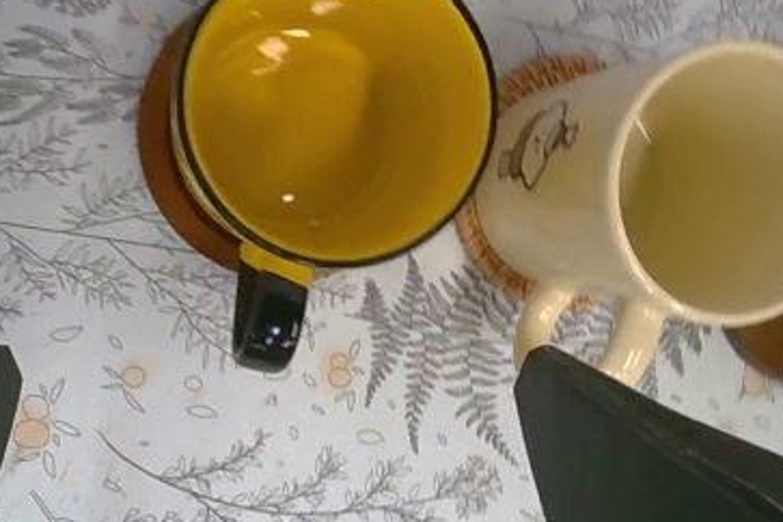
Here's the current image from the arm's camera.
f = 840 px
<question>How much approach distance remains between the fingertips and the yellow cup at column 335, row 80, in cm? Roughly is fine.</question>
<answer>about 17 cm</answer>
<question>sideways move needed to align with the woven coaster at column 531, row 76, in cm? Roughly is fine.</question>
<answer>10 cm right</answer>
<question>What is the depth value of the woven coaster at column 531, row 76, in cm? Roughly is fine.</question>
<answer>about 32 cm</answer>
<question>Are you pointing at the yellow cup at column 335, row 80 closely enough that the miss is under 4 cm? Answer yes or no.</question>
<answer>no</answer>
